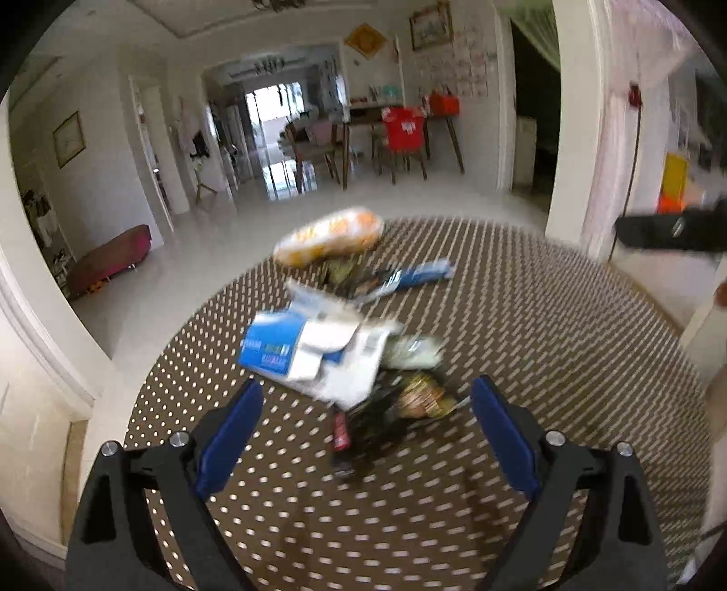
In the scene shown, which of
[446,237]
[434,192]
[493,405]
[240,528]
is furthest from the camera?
[434,192]

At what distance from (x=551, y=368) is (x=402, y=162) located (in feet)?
12.037

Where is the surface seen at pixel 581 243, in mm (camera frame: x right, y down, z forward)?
(1528, -428, 1526)

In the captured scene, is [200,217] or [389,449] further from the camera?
[200,217]

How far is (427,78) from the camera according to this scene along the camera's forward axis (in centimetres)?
288.3

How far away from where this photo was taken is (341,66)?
310.7cm

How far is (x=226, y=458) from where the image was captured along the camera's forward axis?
0.228 ft

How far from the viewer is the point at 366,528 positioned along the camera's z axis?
0.422 feet

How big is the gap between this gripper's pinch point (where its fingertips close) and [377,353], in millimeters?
67

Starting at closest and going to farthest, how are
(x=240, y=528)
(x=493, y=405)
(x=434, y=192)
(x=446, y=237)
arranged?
(x=493, y=405) → (x=240, y=528) → (x=446, y=237) → (x=434, y=192)

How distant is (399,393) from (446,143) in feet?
12.647

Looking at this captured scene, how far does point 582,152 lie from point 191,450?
2132 mm

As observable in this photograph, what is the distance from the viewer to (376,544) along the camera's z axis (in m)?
0.120

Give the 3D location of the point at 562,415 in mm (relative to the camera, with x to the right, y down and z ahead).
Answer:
(146, 83, 160)

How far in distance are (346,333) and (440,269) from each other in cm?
13.8

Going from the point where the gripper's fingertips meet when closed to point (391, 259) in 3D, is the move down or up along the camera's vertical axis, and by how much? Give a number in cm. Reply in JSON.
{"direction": "up", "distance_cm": 8.6}

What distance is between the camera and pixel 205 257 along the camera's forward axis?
1.975m

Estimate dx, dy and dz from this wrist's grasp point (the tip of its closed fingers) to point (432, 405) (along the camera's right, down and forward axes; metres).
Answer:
(0.044, 0.033, 0.043)

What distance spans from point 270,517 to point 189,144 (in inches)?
179.69

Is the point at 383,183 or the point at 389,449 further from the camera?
the point at 383,183

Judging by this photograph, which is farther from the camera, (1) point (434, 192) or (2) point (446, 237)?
(1) point (434, 192)

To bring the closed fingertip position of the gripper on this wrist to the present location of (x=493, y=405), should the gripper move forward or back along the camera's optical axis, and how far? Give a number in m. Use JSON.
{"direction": "back", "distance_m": 0.042}

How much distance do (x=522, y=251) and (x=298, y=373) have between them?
0.993 feet

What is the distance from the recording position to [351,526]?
130 millimetres

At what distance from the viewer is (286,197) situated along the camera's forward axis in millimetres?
2789

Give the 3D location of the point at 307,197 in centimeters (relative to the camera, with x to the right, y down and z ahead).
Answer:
(-59.8, -107.1, 266.0)

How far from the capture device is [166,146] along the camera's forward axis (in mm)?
2541
